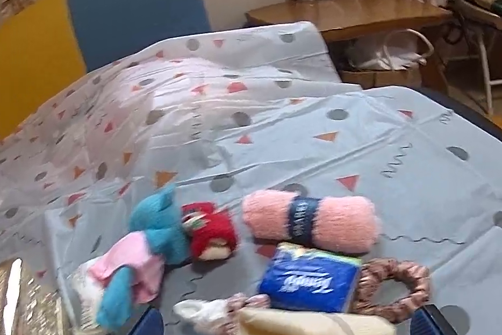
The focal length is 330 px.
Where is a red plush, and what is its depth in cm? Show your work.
Pixel: (210, 237)
Edges: (188, 236), (233, 224)
Size in pixels = √((233 − 188)² + (236 − 224)²) = 47 px
Actual size ≈ 4.2 cm
Distance from the camera = focal length × actual size / size in pixels = 330 × 4.2 / 47 = 29.5 cm
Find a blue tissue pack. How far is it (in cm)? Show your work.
Pixel: (309, 282)
Edges: (265, 271), (353, 292)
Size in pixels = √((353 − 265)² + (292 − 271)²) = 90 px
Actual size ≈ 7.3 cm
Distance from the camera = focal length × actual size / size in pixels = 330 × 7.3 / 90 = 26.8 cm
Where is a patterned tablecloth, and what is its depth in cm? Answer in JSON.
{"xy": [481, 180], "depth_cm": 33.1}
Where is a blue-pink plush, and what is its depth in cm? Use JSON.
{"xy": [143, 244], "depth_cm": 26.5}
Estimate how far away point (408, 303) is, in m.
0.236
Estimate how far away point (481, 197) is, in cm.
31.4
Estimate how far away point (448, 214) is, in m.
0.307
